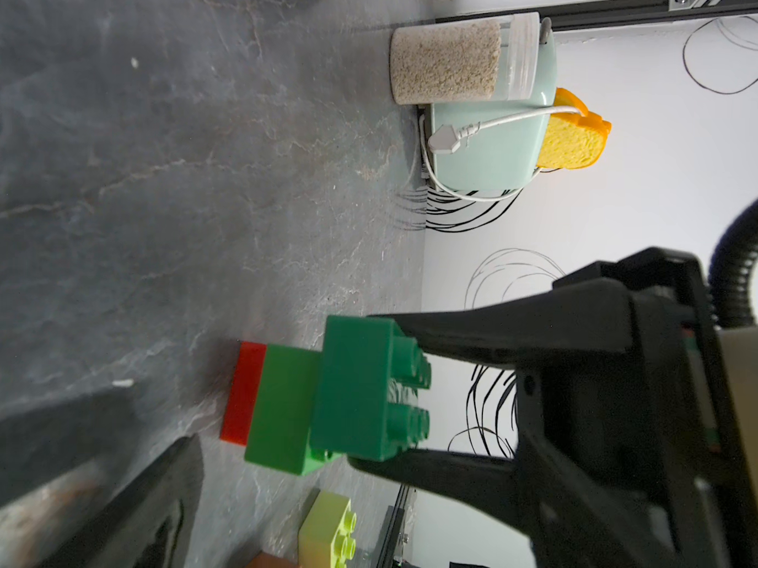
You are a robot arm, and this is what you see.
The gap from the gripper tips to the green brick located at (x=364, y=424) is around 1.0cm.
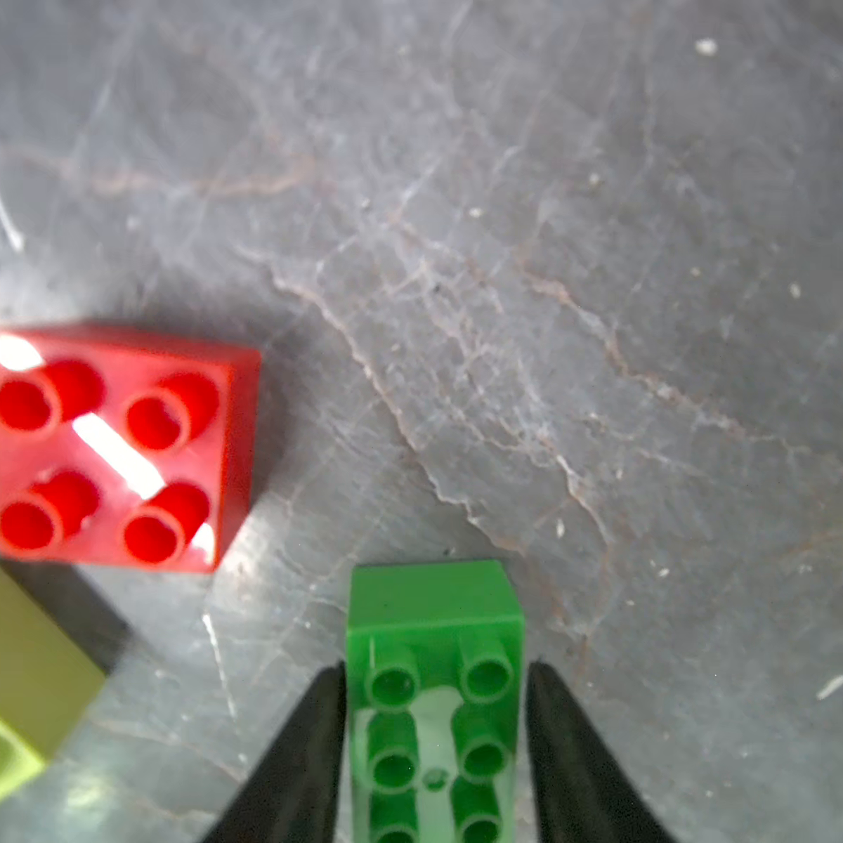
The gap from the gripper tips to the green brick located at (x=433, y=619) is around 2.1cm.
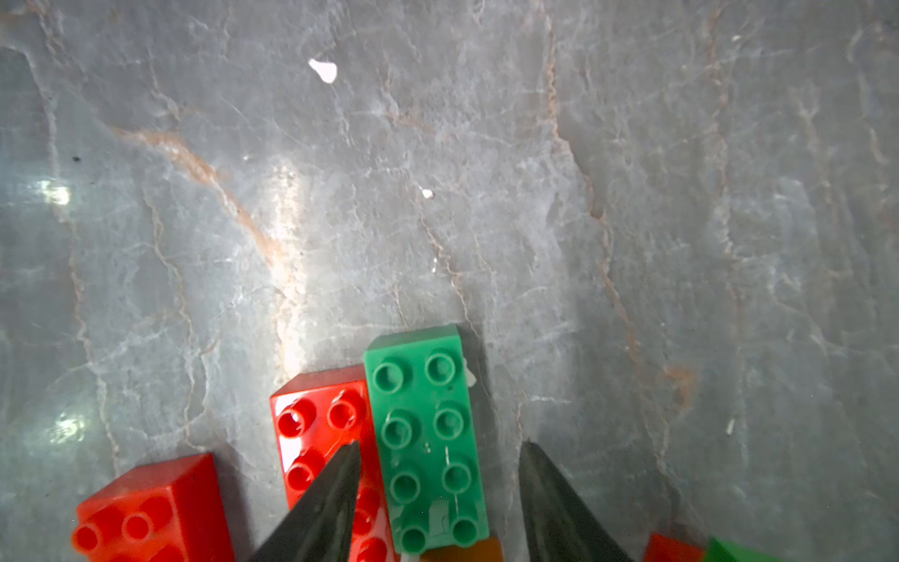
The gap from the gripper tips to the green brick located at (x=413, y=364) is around 2.8cm.
